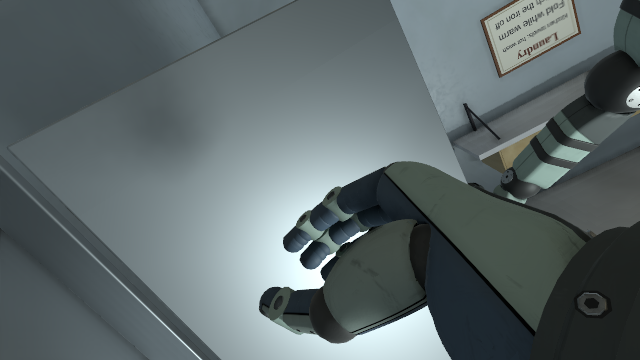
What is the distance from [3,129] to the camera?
0.29m

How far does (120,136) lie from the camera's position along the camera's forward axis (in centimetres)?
21.9

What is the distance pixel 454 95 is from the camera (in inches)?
55.91

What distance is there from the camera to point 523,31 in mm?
1314

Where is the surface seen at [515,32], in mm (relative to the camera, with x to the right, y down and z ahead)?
(889, -671, 1315)

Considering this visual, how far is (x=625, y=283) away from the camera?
0.128 feet

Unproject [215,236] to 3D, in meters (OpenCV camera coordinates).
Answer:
(-0.092, 0.050, 0.256)

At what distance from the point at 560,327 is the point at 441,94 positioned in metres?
1.55

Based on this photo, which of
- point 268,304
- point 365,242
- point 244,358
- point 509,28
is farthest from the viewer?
point 509,28

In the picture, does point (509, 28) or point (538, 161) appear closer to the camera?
point (538, 161)

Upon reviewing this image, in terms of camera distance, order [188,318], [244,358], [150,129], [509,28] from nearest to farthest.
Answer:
1. [150,129]
2. [188,318]
3. [244,358]
4. [509,28]

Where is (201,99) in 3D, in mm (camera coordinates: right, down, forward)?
(-99, -68, 243)

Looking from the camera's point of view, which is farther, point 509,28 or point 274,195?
point 509,28

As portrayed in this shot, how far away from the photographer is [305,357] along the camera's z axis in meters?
0.31

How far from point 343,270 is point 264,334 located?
241 millimetres

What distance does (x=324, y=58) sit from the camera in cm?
29.0

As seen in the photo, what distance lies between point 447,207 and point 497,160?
4.865 ft

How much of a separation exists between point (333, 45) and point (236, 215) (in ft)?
0.64

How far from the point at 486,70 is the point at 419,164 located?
61.64 inches

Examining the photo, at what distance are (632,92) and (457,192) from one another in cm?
51.0

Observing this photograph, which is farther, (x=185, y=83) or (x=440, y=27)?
(x=440, y=27)

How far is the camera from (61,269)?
0.730ft

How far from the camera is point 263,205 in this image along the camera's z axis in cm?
27.3
